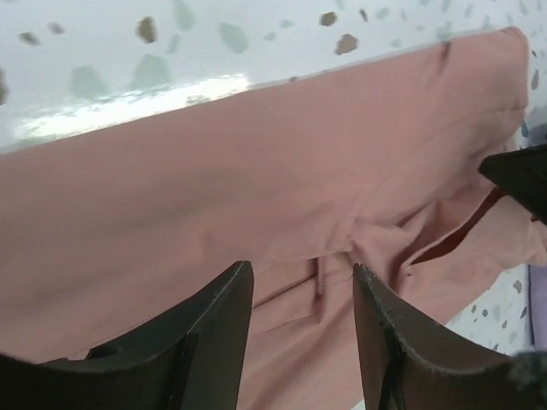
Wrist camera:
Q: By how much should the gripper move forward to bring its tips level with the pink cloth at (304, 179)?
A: 9.4 centimetres
